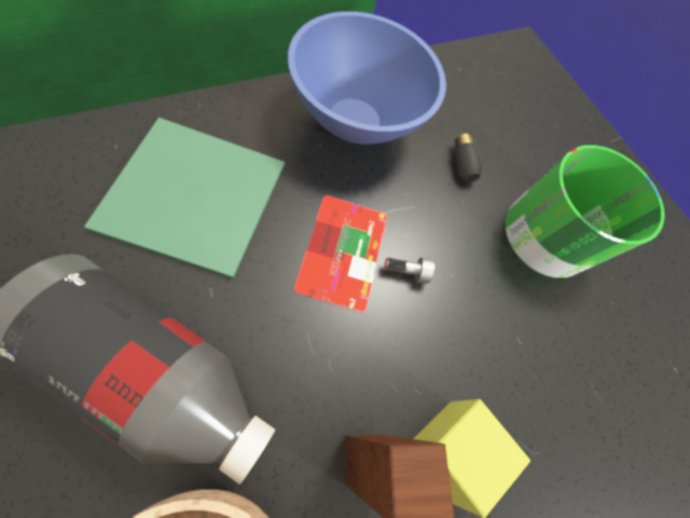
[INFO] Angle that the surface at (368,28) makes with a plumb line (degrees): 19 degrees
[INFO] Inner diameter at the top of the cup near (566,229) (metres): 0.08 meters
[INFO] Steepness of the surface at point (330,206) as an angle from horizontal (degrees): 0 degrees
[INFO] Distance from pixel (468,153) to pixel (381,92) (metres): 0.10 meters
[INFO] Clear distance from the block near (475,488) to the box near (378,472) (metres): 0.02 meters
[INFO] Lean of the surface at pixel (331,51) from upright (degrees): 31 degrees
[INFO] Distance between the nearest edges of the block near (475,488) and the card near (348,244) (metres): 0.09 meters
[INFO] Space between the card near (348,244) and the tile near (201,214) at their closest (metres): 0.04 meters
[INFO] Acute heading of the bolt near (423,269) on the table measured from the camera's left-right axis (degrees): 7 degrees
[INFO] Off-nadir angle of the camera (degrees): 25 degrees
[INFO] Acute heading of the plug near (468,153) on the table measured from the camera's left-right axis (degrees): 85 degrees
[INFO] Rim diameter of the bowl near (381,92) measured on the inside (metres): 0.12 meters
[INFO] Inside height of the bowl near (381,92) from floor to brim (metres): 0.05 meters
